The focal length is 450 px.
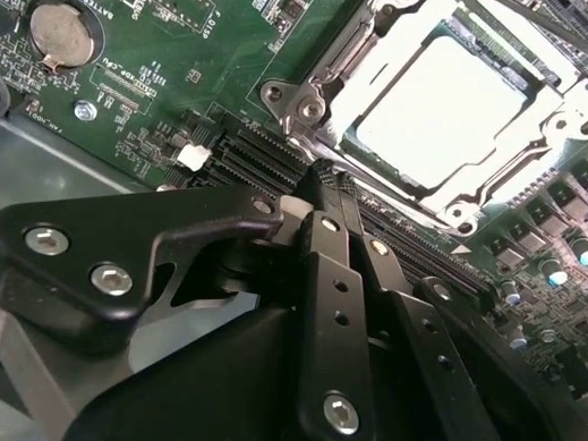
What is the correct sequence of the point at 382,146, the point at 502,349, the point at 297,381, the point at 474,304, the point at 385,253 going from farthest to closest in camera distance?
1. the point at 474,304
2. the point at 382,146
3. the point at 385,253
4. the point at 502,349
5. the point at 297,381

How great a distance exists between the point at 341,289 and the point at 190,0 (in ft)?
0.34

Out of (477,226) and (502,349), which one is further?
(477,226)

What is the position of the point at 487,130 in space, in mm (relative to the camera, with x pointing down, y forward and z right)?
(-30, 150, 65)

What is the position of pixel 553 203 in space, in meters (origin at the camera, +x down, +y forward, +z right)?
(-0.007, 0.173, 0.101)

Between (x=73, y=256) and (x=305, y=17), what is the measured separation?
105mm

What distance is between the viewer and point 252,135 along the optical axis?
0.527 ft

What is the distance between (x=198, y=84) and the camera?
0.15 metres

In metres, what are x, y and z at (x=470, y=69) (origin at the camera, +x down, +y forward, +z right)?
(-0.046, 0.137, 0.054)

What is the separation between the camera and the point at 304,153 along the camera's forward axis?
0.17 meters

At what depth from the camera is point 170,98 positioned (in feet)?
0.52

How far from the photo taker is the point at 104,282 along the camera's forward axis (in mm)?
69

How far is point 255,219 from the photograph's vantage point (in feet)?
0.34

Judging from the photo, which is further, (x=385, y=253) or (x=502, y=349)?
(x=385, y=253)

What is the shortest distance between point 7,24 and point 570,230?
21.8 centimetres

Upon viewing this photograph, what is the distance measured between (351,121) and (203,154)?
0.05 m

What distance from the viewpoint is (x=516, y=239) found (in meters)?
0.18

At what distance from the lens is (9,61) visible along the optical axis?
0.15 metres

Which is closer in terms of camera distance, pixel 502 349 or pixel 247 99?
pixel 502 349

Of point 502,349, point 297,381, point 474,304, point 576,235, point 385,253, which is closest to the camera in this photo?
point 297,381

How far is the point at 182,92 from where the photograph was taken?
156 mm

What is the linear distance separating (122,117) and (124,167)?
2.2cm
